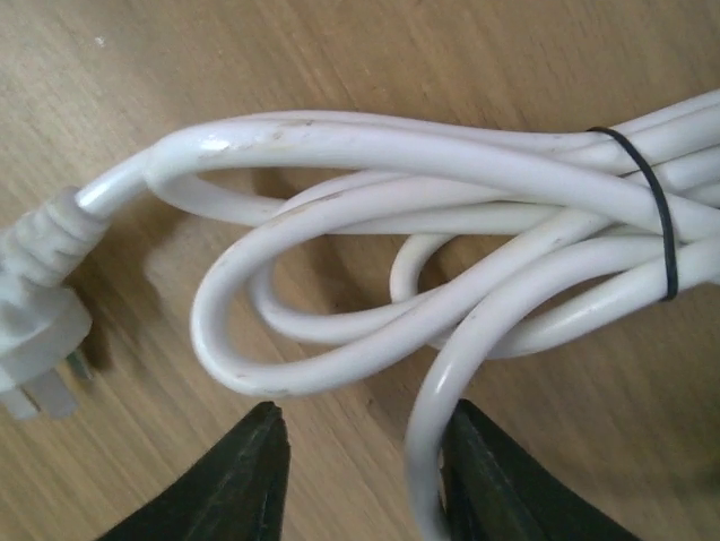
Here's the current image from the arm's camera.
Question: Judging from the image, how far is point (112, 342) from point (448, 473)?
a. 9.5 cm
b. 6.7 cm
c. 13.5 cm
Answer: a

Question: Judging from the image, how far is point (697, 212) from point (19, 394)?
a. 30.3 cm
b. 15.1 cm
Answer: b

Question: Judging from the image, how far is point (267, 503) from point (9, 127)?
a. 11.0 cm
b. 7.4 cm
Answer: a

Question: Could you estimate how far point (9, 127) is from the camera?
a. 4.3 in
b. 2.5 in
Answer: a

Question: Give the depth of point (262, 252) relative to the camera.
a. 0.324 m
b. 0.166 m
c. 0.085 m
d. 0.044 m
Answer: c

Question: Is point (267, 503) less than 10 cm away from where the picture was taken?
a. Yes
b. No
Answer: a

